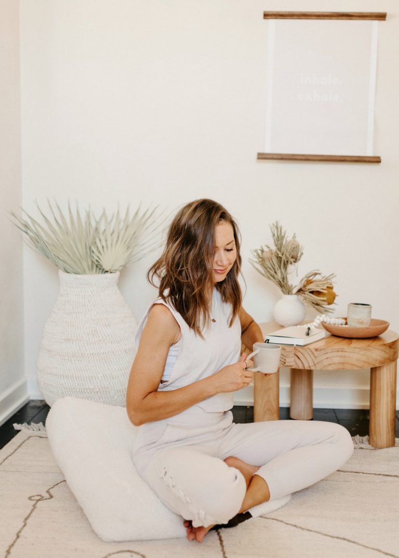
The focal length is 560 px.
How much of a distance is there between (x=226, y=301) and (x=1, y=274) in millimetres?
1288

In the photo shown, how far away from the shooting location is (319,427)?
1.82 metres

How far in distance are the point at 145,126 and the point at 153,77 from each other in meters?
0.24

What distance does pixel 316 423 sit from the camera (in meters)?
1.85

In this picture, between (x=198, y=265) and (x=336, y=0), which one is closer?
(x=198, y=265)

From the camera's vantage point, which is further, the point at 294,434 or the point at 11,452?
the point at 11,452

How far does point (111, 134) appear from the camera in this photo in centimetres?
281

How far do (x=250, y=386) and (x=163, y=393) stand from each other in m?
1.38

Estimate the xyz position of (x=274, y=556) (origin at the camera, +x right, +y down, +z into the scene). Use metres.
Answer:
(0.20, 0.74, 1.50)

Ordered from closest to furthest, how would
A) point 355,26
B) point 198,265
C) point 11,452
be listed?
point 198,265 → point 11,452 → point 355,26

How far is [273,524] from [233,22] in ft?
7.34

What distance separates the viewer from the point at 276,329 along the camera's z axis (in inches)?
97.9

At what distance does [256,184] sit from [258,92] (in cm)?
45

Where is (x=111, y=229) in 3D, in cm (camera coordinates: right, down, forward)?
(-45, -25, 287)

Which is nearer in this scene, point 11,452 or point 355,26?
point 11,452

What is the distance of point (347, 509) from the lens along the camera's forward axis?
1763 millimetres

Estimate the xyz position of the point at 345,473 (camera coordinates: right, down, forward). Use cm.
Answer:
(53, 71, 204)

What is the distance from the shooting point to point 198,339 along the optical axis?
170 cm

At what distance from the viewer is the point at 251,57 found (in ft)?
8.98

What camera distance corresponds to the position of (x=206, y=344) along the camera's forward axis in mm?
1713

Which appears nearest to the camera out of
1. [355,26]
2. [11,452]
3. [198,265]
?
[198,265]

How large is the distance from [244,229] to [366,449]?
1186 millimetres

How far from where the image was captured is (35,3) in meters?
2.76
